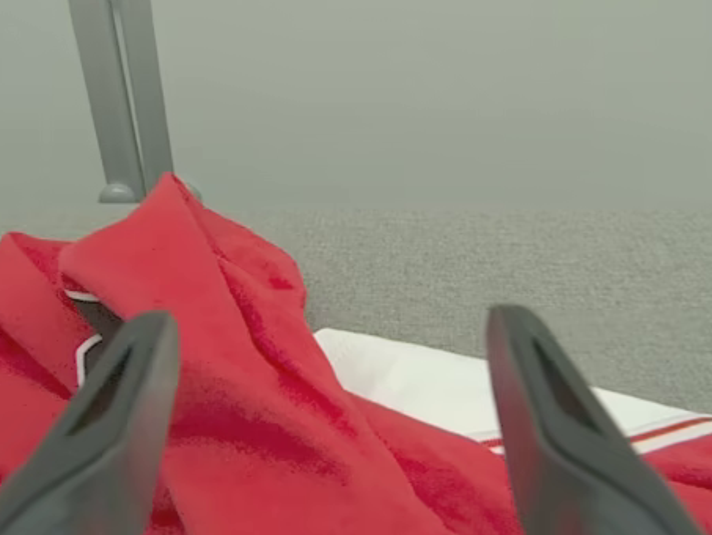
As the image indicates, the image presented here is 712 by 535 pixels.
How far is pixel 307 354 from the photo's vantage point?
227mm

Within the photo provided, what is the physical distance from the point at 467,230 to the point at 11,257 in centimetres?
22.9

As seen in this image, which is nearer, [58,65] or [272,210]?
[272,210]

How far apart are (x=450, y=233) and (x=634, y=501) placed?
1.111 feet

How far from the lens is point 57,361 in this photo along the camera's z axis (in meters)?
0.26

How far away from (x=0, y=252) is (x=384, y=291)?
0.17 meters

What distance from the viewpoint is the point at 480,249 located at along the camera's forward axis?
15.55 inches

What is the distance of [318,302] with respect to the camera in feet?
1.14

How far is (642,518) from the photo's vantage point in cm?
7.6

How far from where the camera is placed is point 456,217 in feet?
1.42

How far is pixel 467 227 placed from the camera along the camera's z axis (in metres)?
0.42

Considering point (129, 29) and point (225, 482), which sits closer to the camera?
point (225, 482)

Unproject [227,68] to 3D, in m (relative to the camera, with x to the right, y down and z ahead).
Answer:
(-0.122, -0.188, 0.728)

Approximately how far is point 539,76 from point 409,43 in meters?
0.13

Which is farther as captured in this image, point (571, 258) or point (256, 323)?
point (571, 258)

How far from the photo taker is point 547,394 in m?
0.09

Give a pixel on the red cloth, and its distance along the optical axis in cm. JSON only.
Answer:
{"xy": [272, 475], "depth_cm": 19.5}

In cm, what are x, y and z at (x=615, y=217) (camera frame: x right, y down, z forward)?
(13.9, -2.6, 42.7)
